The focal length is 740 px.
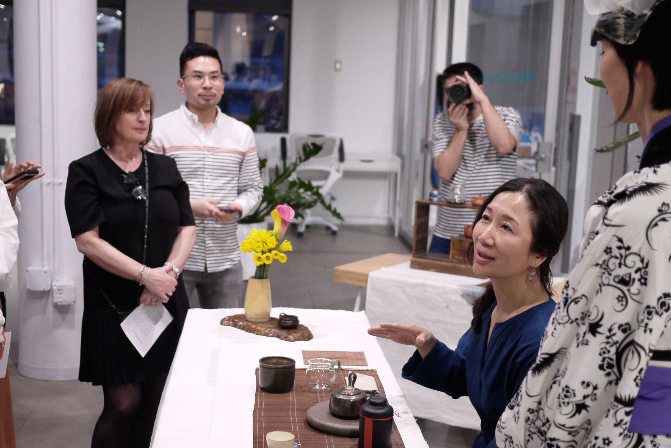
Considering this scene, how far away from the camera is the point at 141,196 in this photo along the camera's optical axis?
7.46 ft

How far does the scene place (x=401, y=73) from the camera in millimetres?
8519

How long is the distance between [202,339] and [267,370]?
0.45m

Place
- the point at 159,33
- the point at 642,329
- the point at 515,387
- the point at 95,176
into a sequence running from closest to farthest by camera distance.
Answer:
the point at 642,329 → the point at 515,387 → the point at 95,176 → the point at 159,33

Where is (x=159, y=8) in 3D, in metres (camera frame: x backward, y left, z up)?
(-8.46, 2.02, 2.47)

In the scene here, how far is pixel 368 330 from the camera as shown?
2.02 meters

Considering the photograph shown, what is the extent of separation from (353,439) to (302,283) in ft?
13.9

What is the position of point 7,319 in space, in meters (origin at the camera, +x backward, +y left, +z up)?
(-4.53, 2.06, -0.60)

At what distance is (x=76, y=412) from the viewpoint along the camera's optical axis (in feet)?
10.4

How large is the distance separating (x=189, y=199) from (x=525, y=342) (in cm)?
139

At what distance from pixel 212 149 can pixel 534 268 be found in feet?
5.23

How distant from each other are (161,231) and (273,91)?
274 inches

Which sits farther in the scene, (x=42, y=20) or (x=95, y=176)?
(x=42, y=20)

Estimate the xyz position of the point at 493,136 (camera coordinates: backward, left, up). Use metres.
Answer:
(-3.03, -0.64, 0.36)

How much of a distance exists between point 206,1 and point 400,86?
2.49 meters

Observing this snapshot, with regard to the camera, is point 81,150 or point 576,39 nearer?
point 81,150

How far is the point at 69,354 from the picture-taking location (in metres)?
3.47

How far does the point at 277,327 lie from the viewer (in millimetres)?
2182

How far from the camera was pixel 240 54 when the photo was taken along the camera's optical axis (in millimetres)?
9069

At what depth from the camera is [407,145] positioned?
26.5 ft

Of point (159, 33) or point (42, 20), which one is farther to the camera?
point (159, 33)

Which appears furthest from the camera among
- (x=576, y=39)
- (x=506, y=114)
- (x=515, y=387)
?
(x=576, y=39)

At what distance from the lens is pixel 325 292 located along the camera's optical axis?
5440 mm
